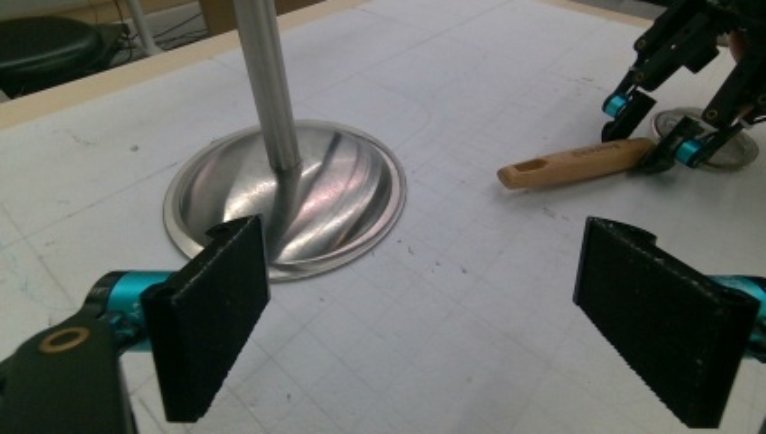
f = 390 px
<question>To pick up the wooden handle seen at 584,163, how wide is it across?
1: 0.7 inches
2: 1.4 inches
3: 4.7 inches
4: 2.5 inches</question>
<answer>1</answer>
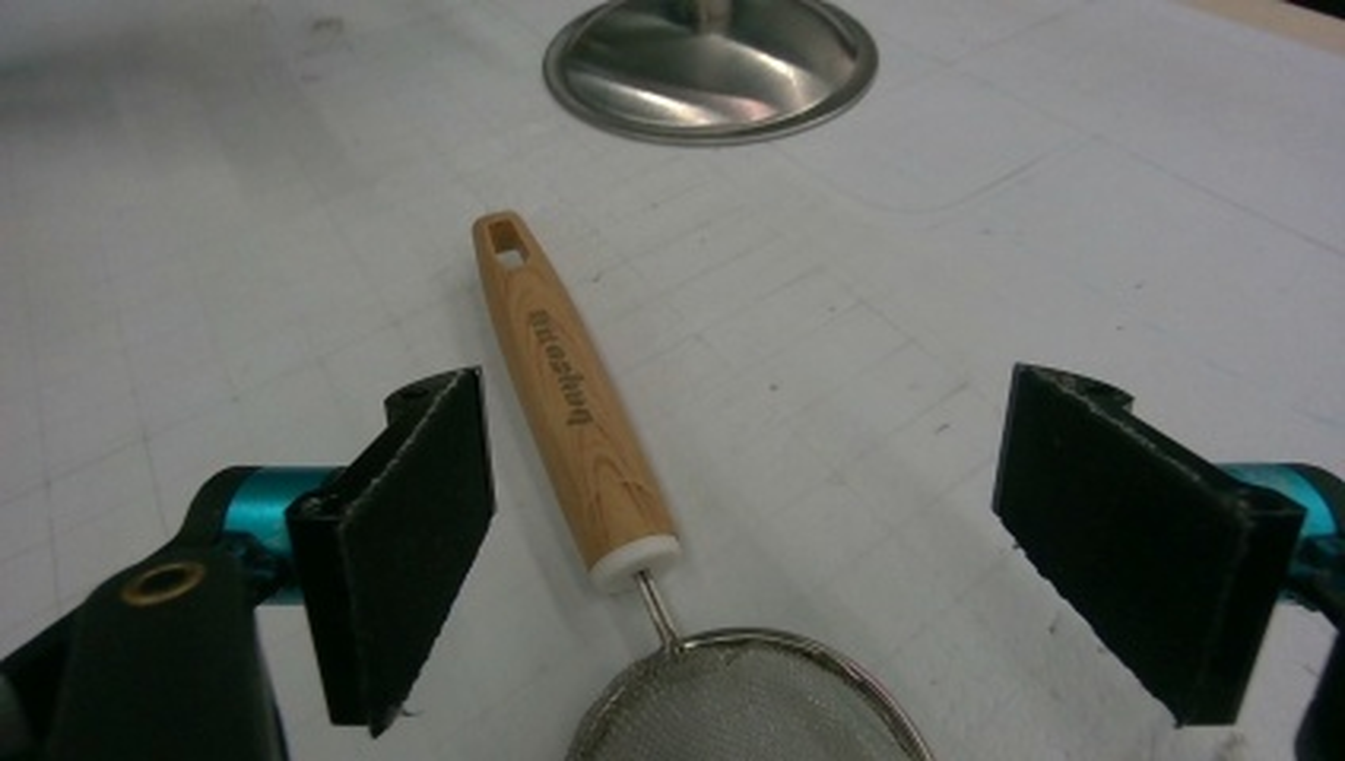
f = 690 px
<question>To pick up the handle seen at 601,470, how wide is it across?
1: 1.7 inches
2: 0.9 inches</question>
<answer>2</answer>
